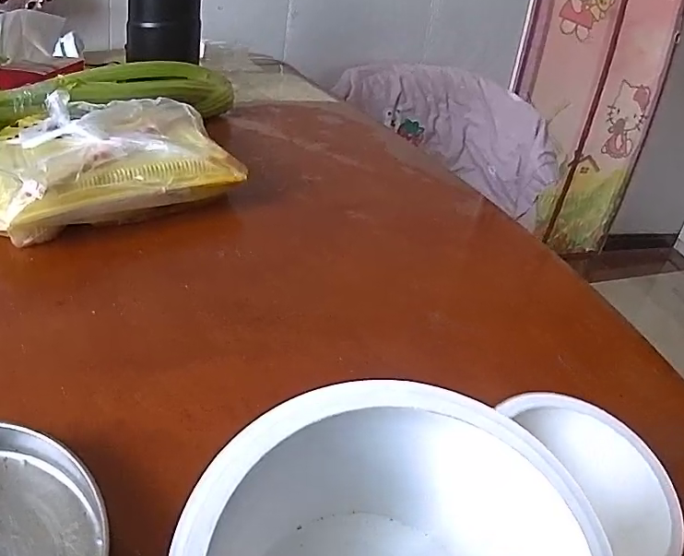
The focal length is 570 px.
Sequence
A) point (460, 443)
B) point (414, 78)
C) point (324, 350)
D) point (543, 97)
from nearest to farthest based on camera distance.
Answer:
point (460, 443) → point (324, 350) → point (414, 78) → point (543, 97)

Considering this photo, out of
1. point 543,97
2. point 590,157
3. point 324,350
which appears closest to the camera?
point 324,350

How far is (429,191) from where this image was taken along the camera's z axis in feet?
1.93

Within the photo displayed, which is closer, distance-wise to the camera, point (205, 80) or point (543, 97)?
point (205, 80)

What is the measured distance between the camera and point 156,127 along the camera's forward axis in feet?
1.58

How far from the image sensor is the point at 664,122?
216.0 cm

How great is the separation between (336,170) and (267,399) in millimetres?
348

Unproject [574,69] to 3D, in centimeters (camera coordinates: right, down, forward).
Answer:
(79.4, -75.2, 173.7)

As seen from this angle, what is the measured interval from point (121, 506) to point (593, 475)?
0.765 ft

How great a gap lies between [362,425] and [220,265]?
28.6 centimetres

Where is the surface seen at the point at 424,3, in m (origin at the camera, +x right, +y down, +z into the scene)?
(0.234, -0.734, 1.359)

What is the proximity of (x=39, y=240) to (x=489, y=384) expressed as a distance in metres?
0.34

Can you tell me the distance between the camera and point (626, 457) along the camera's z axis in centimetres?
24.6

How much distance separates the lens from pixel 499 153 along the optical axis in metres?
1.37

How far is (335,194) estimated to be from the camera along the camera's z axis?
537mm

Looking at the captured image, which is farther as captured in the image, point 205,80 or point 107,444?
point 205,80

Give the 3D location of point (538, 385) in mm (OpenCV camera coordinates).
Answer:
(131, 64, 353)

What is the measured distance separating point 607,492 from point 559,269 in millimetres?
284

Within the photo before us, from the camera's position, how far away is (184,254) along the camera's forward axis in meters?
0.41

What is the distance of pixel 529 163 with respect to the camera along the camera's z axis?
4.359ft

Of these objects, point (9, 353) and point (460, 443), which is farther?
point (9, 353)

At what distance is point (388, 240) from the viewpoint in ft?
1.56

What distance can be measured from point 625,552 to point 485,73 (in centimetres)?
157.9
